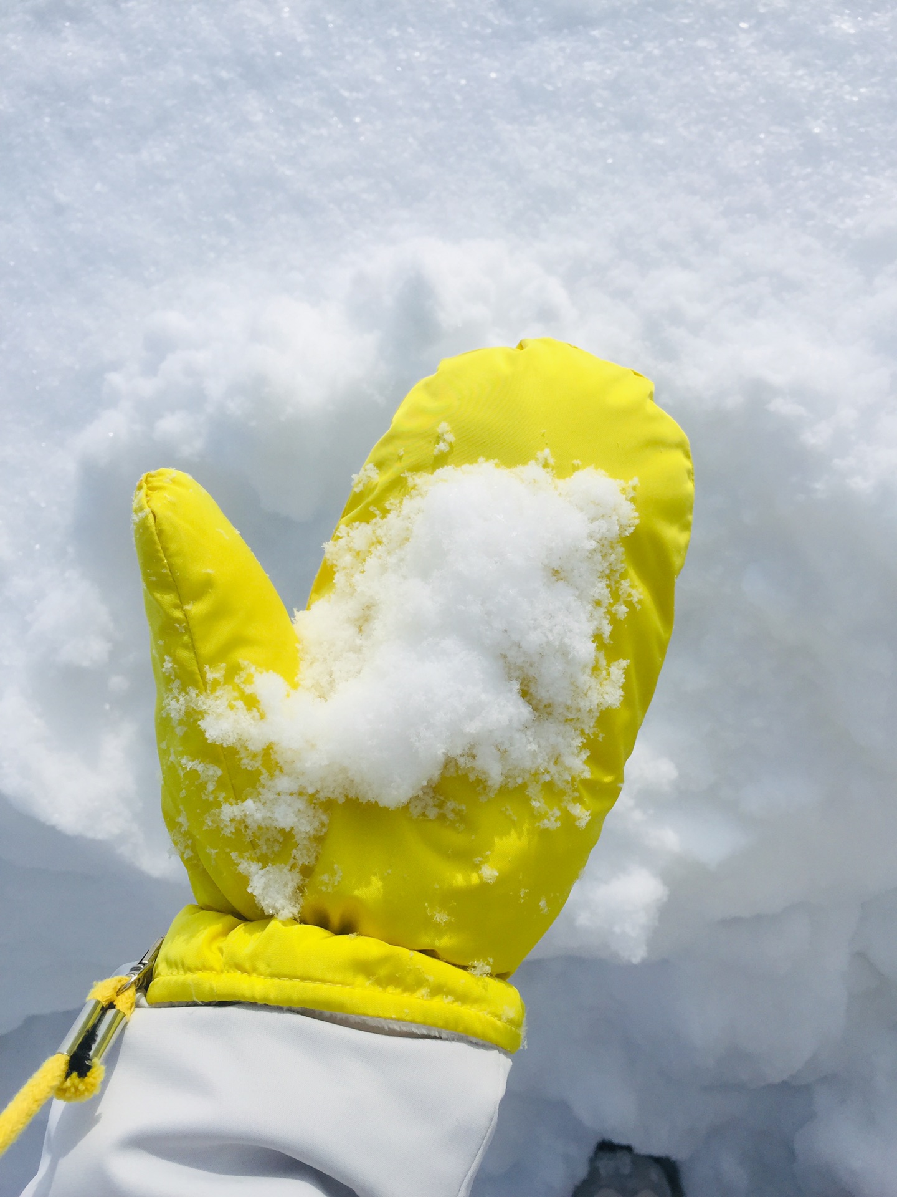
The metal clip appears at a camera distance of 34.5 cm.
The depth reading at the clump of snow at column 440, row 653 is 36.2 cm.
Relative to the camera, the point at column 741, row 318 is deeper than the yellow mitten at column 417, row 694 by 14.4 cm.
